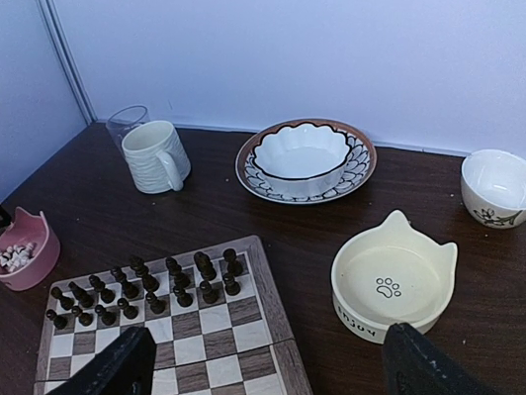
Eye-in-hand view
### Does reaching the small white bowl near (501, 185) mean moving the hand left or right?
right

### For a straight-on approach to the board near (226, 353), what lateral and vertical repositioning does the gripper need first, in centimeters?
left: 3.7 cm; down: 18.4 cm

### After a 20 cm push forward along its pointing axis, is the end effector still shy of the board? True or false?
false

